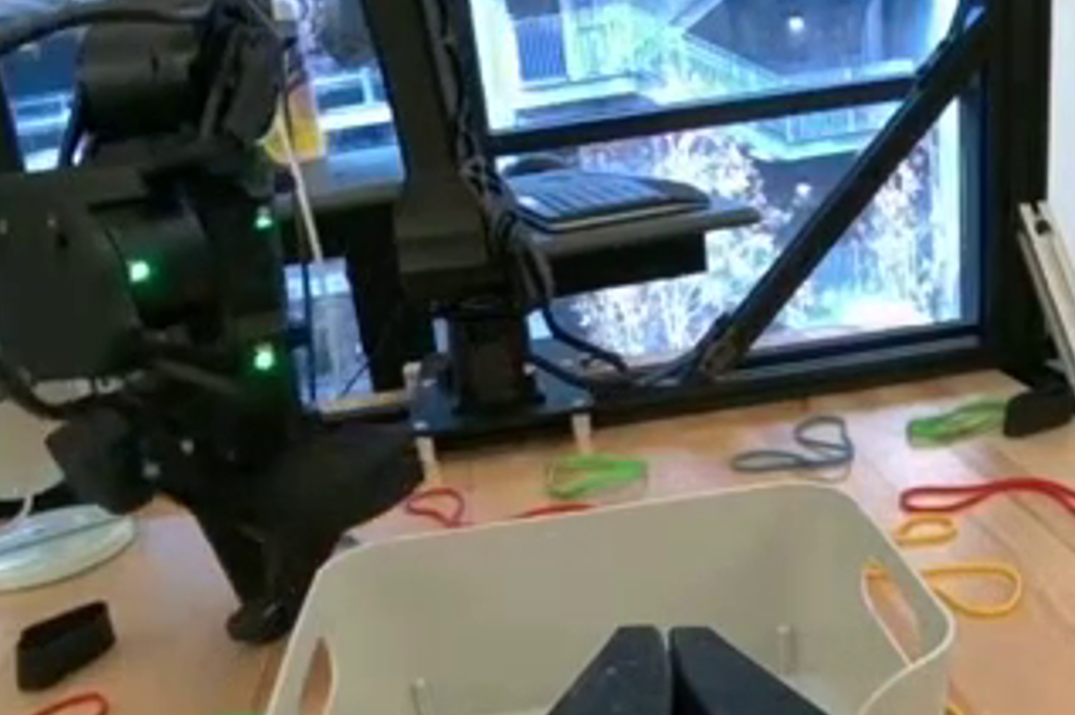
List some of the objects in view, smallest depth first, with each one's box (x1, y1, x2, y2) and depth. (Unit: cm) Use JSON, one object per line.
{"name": "black plastic part", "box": [17, 603, 115, 691], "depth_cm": 51.6}
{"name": "black plastic part", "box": [1004, 386, 1075, 441], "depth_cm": 65.5}
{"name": "blue rope", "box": [729, 413, 858, 474], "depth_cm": 67.6}
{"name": "green rope", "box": [905, 400, 1007, 447], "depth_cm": 67.9}
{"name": "green rope", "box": [546, 454, 651, 502], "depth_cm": 68.1}

